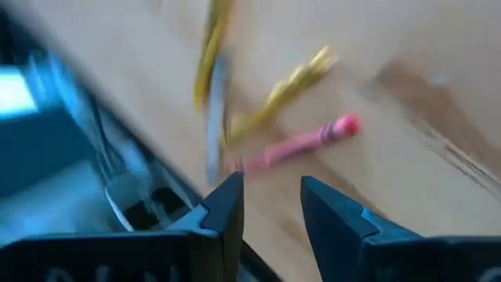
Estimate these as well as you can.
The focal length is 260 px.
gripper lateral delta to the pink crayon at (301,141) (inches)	right by 0.5
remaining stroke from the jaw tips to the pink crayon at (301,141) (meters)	0.030
